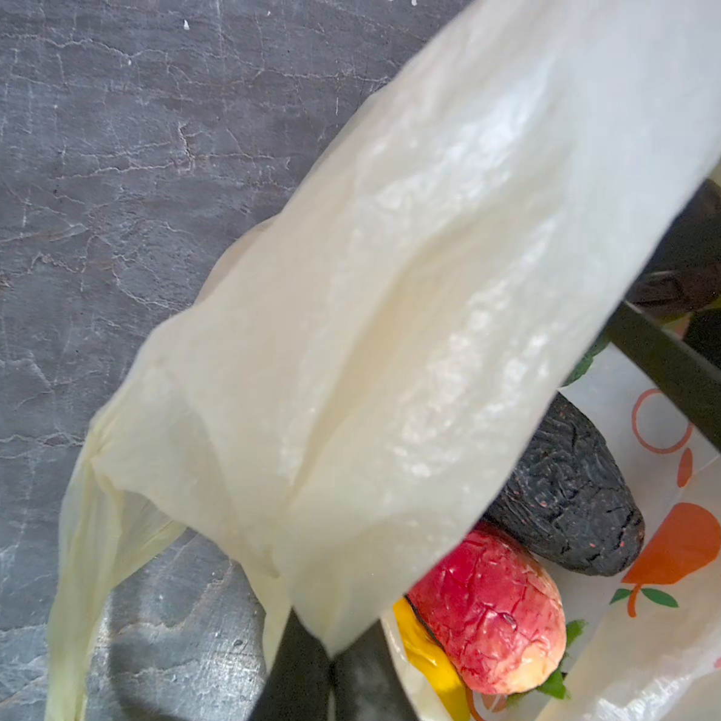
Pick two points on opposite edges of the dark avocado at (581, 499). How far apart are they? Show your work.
Physical size ≈ 4.4 cm
Edge pixels: (546, 558), (610, 453)
Size in the image = √((610 - 546)² + (558 - 453)²) = 123 px
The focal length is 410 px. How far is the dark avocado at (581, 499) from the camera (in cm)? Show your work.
Depth = focal length · physical size / size in the image = 410 · 4.4 / 123 = 14.7 cm
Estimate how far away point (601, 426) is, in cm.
20.5
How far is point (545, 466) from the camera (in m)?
0.14
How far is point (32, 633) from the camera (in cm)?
14.2
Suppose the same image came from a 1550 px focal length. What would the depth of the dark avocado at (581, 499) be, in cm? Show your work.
Depth = focal length · physical size / size in the image = 1550 · 4.4 / 123 = 55.4 cm
